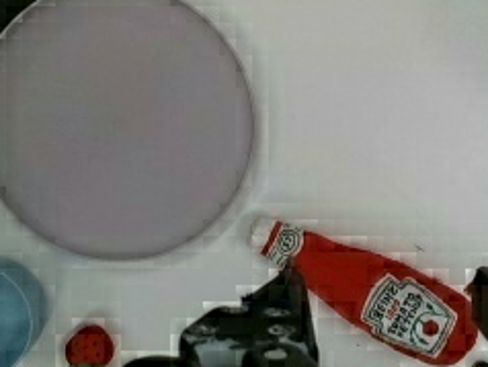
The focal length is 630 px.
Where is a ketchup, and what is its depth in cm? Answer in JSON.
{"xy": [370, 292], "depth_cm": 54.5}
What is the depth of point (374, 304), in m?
0.54
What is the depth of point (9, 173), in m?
0.56
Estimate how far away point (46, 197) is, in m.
0.56
